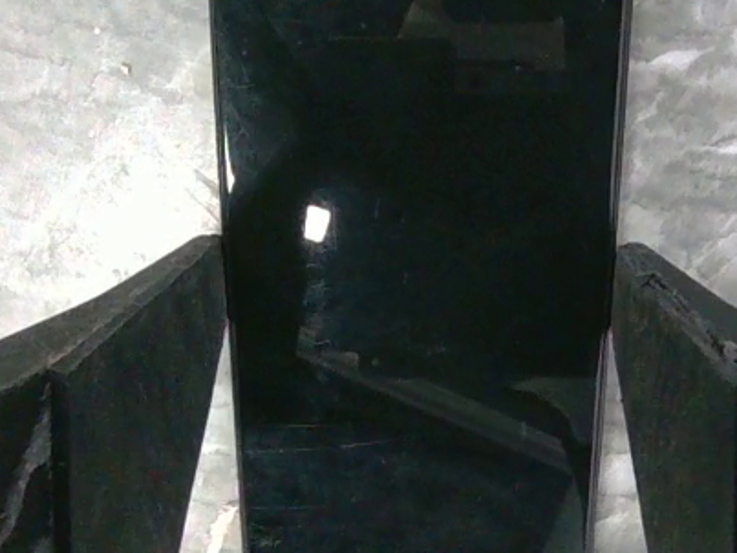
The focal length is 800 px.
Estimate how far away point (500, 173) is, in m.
0.14
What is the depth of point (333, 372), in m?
0.15
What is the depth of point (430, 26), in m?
0.13
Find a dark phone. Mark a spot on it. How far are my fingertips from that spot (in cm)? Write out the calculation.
Where the fingertips would meet: pixel (424, 259), depth ≈ 14.9 cm
Dark phone: pixel (421, 2), depth ≈ 13.1 cm
Forward = object depth − fingertip depth = 13.1 − 14.9 = -1.8 cm
Right of the fingertips ≈ 0.0 cm
Down from the fingertips ≈ -4.4 cm
Straight-line distance = √(forward² + right² + down²) = √((-1.8)² + 0.0² + (-4.4)²) = 4.8 cm
